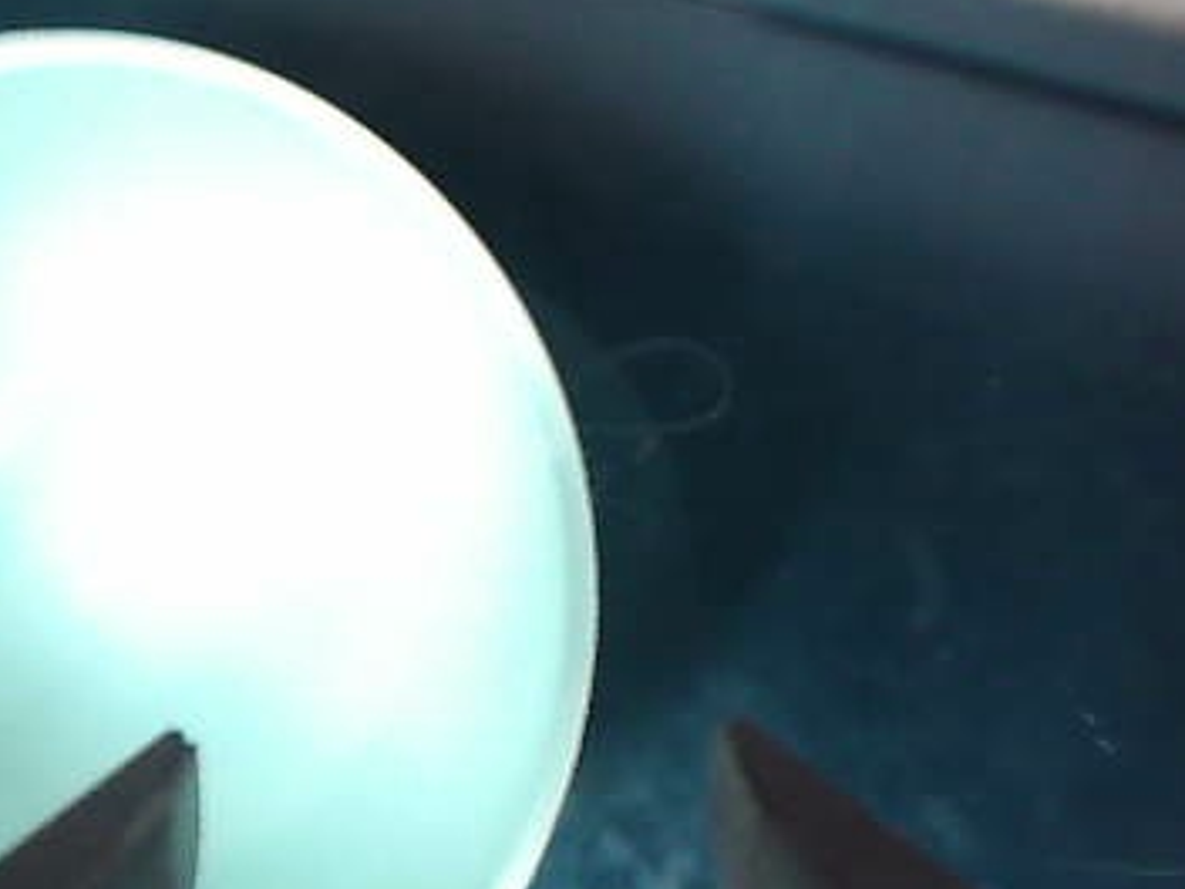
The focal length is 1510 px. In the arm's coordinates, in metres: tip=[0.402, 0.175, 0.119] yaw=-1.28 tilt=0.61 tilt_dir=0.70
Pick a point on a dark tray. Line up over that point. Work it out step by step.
Dark tray: pixel (1031, 351)
Going straight down, the gripper lands at: (526, 762)
Offset right in the picture: about 0.055 m
Offset up in the picture: about 0.050 m
Picture right, in the arm's axes = (cos(yaw), sin(yaw)) = (cos(-1.28), sin(-1.28)) = (0.287, -0.958)
Picture up, in the arm's axes = (-sin(yaw), cos(yaw)) = (0.958, 0.287)
Move = offset right * picture right + offset up * picture up = 0.055 * (0.287, -0.958) + 0.050 * (0.958, 0.287) = (0.064, -0.038) m
Target = tip + move = (0.402, 0.175) + (0.064, -0.038) = (0.466, 0.137) m
Distance to move = sqrt(0.064^2 + (-0.038)^2) = 0.074 m
Lined up before the move (within 0.02 m)? 0.074 >= 0.02, so no
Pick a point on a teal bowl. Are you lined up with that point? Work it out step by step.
Teal bowl: pixel (58, 402)
Going straight down, the gripper lands at: (526, 762)
Offset right in the picture: about -0.076 m
Offset up in the picture: about 0.046 m
Picture right, in the arm's axes = (cos(yaw), sin(yaw)) = (cos(-1.28), sin(-1.28)) = (0.287, -0.958)
Picture up, in the arm's axes = (-sin(yaw), cos(yaw)) = (0.958, 0.287)
Move = offset right * picture right + offset up * picture up = -0.076 * (0.287, -0.958) + 0.046 * (0.958, 0.287) = (0.022, 0.086) m
Target = tip + move = (0.402, 0.175) + (0.022, 0.086) = (0.424, 0.261) m
Distance to move = sqrt(0.022^2 + 0.086^2) = 0.089 m
Lined up (within 0.02 m)? 0.089 >= 0.02, so no
